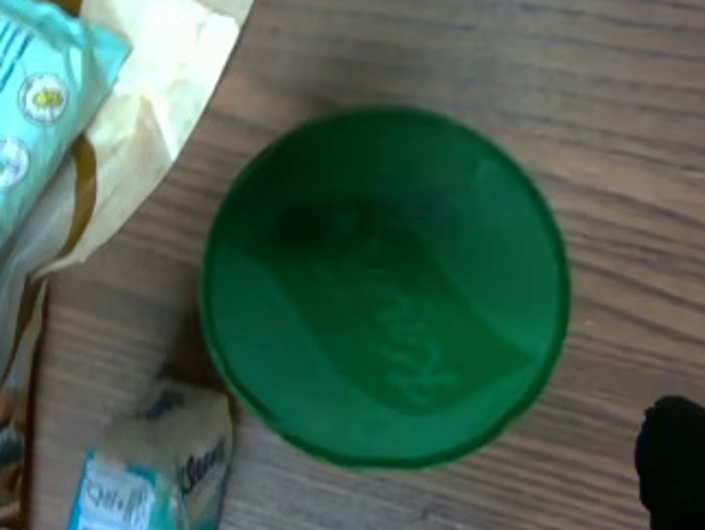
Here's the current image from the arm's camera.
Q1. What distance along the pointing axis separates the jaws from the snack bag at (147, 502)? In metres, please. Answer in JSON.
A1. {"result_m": 0.04}

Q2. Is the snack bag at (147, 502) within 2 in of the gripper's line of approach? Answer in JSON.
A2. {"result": false}

